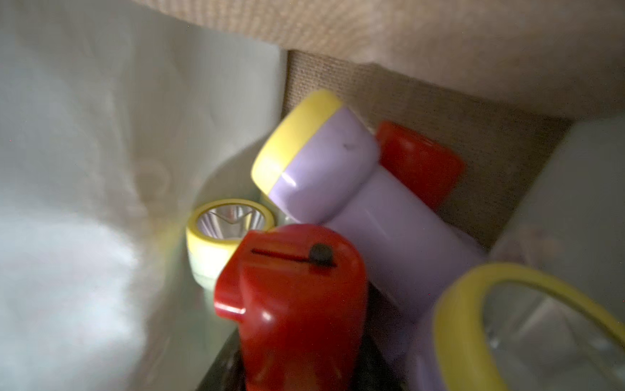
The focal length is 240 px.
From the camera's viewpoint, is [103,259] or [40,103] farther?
[103,259]

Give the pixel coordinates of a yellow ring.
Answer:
[296, 142]

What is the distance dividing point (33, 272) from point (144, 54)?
6.8 centimetres

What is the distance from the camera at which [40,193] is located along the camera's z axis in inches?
2.30

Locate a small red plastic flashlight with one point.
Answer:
(297, 304)

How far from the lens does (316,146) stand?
9.3cm

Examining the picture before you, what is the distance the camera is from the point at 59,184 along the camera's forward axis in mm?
61

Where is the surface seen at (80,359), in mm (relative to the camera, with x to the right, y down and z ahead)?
(-89, 59, 87)

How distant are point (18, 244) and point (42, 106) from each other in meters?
0.04

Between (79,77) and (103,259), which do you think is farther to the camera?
(103,259)

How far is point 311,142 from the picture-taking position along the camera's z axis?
0.304ft

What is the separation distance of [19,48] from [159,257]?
7.9cm

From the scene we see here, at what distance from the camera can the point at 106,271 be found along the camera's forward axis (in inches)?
3.28

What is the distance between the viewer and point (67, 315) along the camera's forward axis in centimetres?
7.8

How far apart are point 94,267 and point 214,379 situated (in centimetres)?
5.9

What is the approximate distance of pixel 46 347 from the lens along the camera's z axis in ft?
0.25

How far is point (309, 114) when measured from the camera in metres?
0.09

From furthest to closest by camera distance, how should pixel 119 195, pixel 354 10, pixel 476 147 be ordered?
pixel 476 147 → pixel 119 195 → pixel 354 10

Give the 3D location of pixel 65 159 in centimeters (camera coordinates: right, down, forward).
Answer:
(-6.6, -0.9, 6.1)
